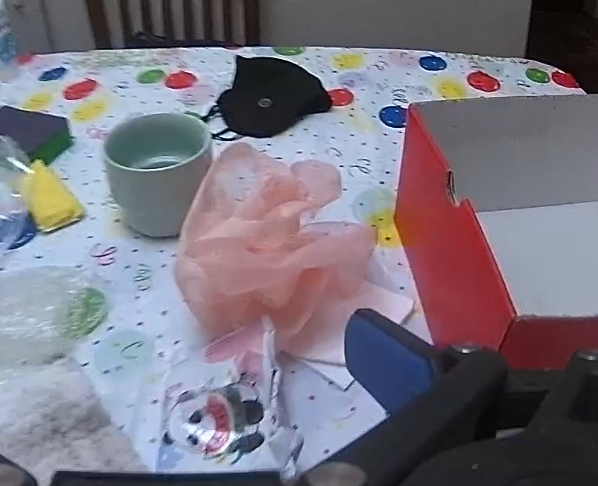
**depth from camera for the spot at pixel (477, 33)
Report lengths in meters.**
around 1.401 meters

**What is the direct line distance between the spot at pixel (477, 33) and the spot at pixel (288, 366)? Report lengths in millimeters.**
around 1295 millimeters

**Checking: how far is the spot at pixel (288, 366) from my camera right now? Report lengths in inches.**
around 14.4 inches

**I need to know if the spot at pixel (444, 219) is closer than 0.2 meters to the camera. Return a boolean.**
false

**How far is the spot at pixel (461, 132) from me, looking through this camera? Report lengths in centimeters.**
around 42.7 centimeters

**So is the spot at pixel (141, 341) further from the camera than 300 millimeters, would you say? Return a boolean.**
true

